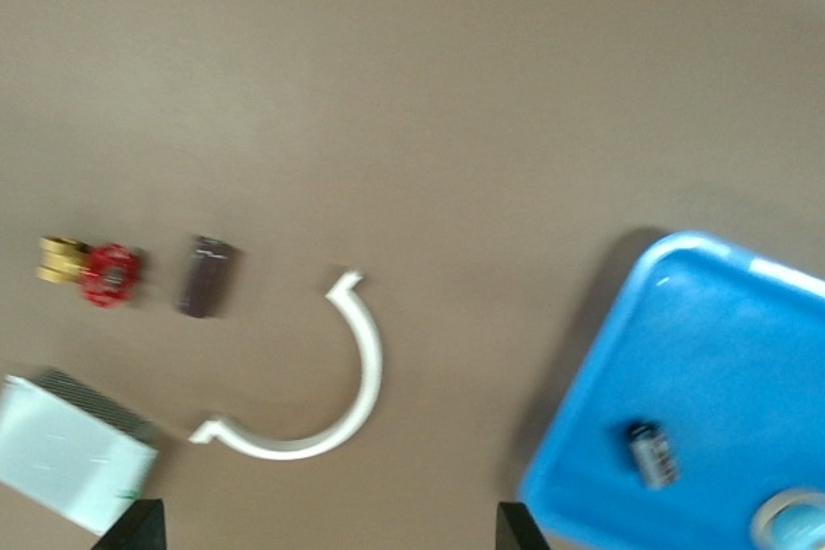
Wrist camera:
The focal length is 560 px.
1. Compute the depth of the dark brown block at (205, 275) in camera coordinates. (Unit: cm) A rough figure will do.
44 cm.
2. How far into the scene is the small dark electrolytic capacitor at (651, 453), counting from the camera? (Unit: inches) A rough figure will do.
18 in.
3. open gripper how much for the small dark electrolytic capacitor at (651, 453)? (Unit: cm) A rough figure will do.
3 cm.
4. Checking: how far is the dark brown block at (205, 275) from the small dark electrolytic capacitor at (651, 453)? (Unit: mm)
385 mm.
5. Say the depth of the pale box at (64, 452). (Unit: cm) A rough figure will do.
47 cm.
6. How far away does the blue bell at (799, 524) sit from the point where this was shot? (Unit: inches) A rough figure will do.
18 in.
